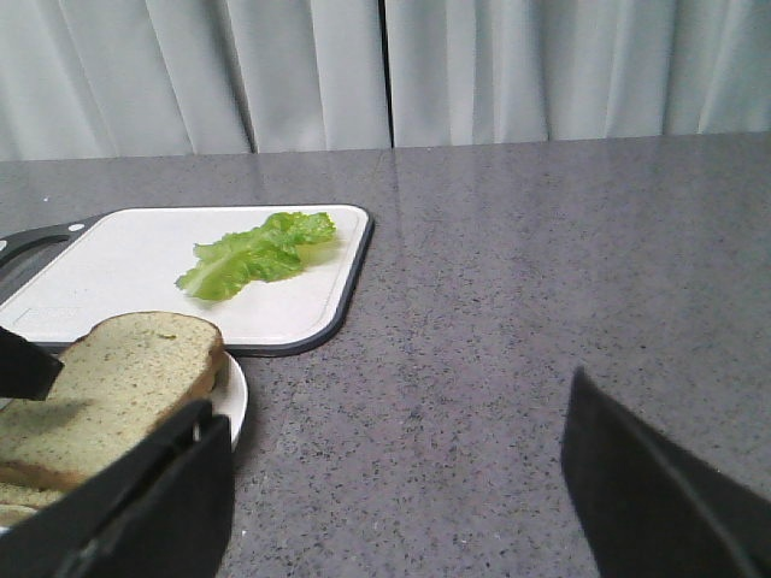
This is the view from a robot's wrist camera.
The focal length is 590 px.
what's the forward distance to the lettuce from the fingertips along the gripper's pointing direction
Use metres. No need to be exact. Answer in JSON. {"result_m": 0.41}
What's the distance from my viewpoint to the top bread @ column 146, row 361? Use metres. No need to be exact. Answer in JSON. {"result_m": 0.38}
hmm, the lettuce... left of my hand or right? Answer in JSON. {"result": "left"}
